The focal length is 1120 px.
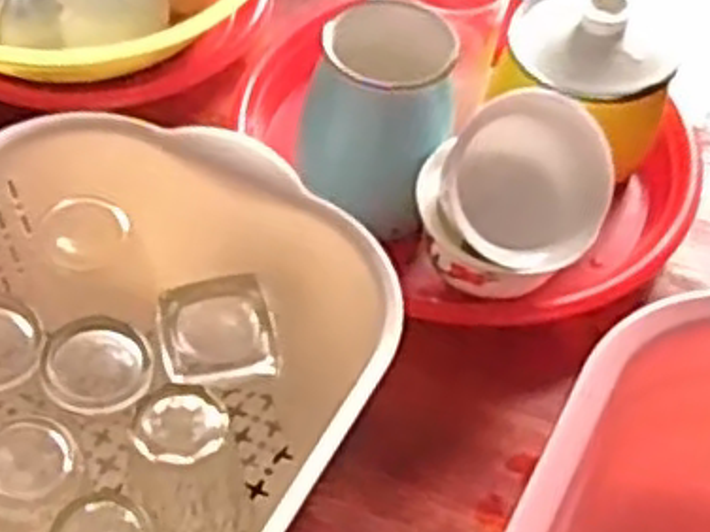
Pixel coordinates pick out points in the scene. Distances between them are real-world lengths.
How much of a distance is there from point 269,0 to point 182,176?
0.757 ft

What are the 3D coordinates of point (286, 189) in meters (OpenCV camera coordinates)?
(-0.033, -0.035, 0.525)

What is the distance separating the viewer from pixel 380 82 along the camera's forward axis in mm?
562

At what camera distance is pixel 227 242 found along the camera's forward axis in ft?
1.760

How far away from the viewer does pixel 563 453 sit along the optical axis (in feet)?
1.427

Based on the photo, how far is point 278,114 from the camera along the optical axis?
671 millimetres

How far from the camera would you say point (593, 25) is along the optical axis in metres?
0.619

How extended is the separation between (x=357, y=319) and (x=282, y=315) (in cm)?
3.7

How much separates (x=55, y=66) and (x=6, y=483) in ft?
1.030

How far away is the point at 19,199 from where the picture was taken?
0.542m

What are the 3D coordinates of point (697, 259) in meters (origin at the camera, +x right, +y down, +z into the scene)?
(0.179, -0.001, 0.636)

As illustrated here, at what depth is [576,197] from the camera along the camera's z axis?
0.562m

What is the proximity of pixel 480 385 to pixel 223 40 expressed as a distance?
0.880 feet

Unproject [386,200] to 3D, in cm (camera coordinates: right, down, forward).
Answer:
(1.4, -3.2, 59.1)

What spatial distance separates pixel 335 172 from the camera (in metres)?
0.595

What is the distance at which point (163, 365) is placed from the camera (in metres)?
0.482
